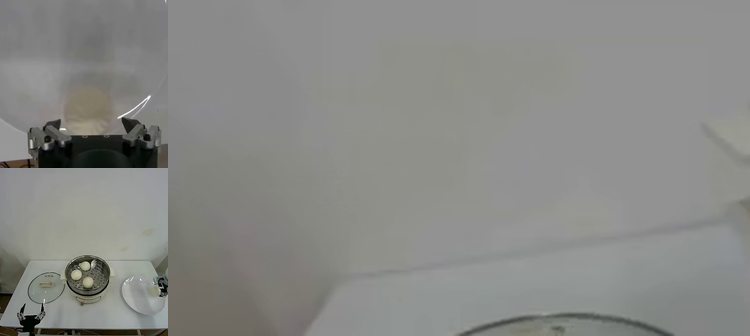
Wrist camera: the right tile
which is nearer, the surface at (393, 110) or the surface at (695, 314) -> Pretty sure it's the surface at (695, 314).
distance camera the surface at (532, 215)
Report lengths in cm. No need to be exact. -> The camera is 75 cm from the surface at (532, 215).
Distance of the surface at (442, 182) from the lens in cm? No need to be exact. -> About 75 cm.
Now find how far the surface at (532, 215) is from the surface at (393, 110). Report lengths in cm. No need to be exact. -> I get 19 cm.
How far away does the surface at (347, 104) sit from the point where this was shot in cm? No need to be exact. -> Maybe 74 cm.
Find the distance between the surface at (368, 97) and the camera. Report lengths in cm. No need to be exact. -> Close to 74 cm.
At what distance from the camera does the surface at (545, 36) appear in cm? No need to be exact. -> I'd say 69 cm.
